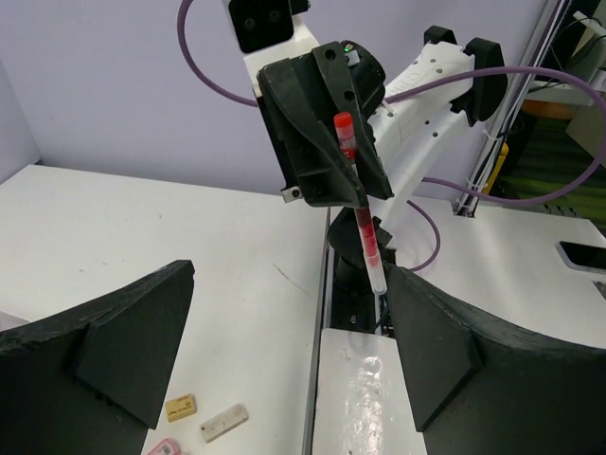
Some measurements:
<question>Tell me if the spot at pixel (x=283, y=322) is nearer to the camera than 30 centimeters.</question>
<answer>No</answer>
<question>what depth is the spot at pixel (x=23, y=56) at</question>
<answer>The depth is 73.4 centimeters.</answer>
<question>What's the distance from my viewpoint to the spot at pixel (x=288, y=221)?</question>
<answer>I'd estimate 76.3 centimeters.</answer>
